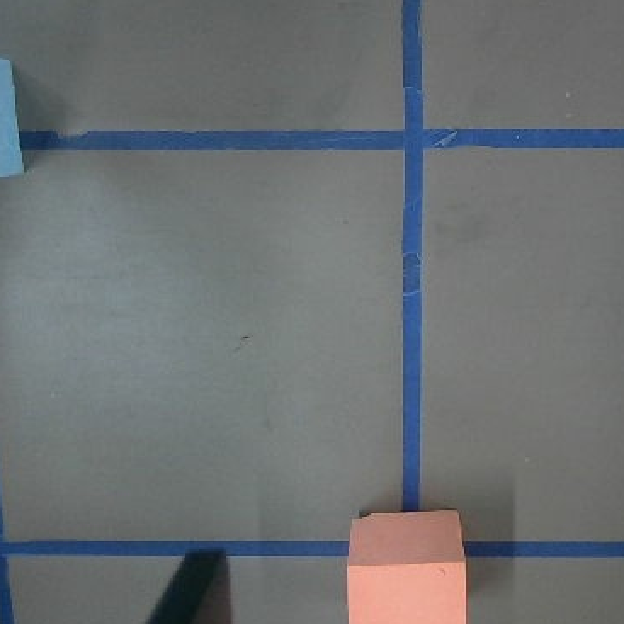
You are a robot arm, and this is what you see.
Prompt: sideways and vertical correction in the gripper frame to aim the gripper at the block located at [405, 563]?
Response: Left by 1.4 centimetres / down by 11.0 centimetres.

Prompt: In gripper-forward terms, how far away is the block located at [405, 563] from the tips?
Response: 23.4 centimetres.

